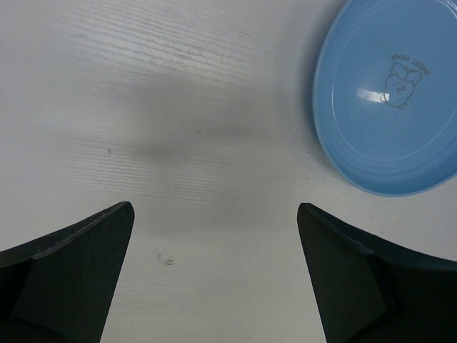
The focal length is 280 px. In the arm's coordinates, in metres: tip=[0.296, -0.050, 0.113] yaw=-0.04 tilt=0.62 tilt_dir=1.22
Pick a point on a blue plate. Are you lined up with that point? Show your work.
Blue plate: at (384, 96)
Spot straight below the gripper: (194, 162)
Error right in the picture ≈ 0.173 m
Error up in the picture ≈ 0.057 m
Picture right, in the arm's axes = (cos(yaw), sin(yaw)) = (cos(-0.04), sin(-0.04)) = (0.999, -0.040)
Picture up, in the arm's axes = (-sin(yaw), cos(yaw)) = (0.040, 0.999)
Move = error right × picture right + error up × picture up = 0.173 × (0.999, -0.040) + 0.057 × (0.040, 0.999) = (0.175, 0.050) m
Target = tip + move = (0.296, -0.050) + (0.175, 0.050) = (0.471, 0.000) m
Length of the move = √(0.175² + 0.050²) = 0.182 m
Lined up (within 0.02 m)? 0.182 ≥ 0.02, so no
